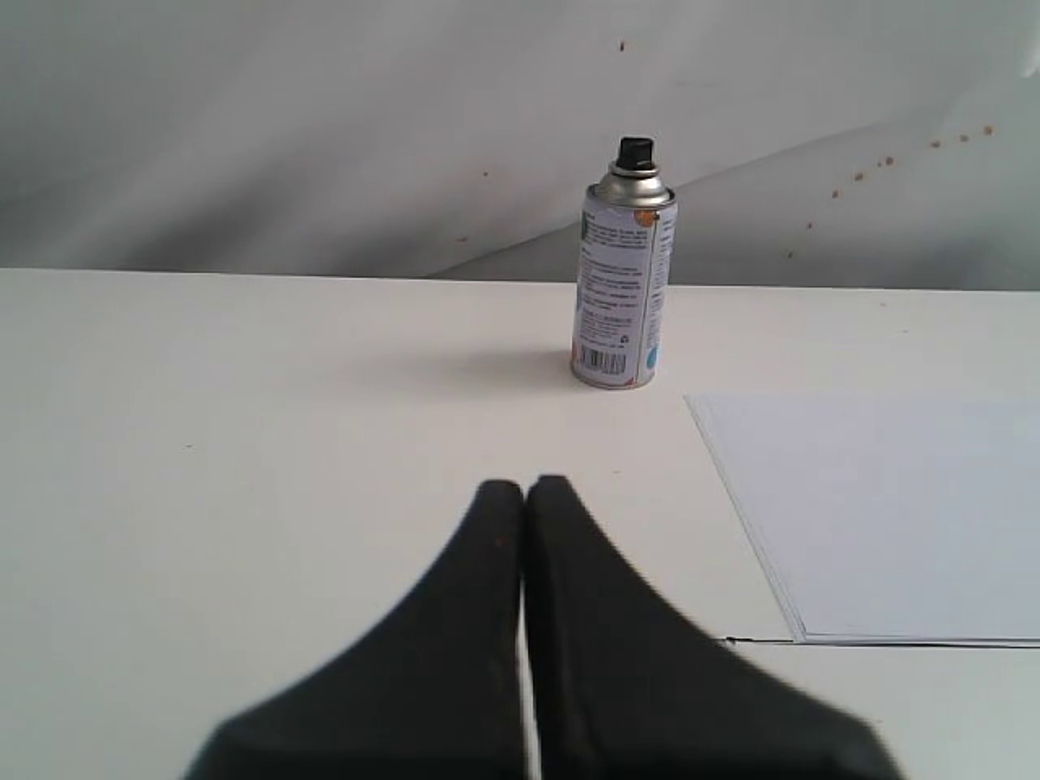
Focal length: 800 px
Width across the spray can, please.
5.8cm.

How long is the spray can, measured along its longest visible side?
16.6cm.

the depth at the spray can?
50.8cm.

